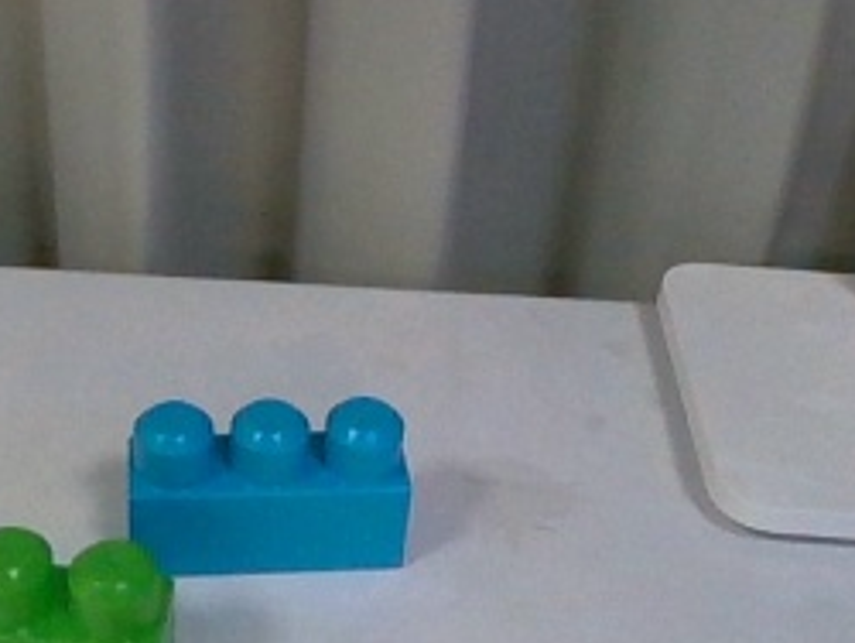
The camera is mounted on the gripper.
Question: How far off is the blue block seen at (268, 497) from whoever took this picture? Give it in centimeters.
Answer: I'd say 46.2 centimeters.

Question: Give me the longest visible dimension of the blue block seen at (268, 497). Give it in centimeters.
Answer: 9.4 centimeters.

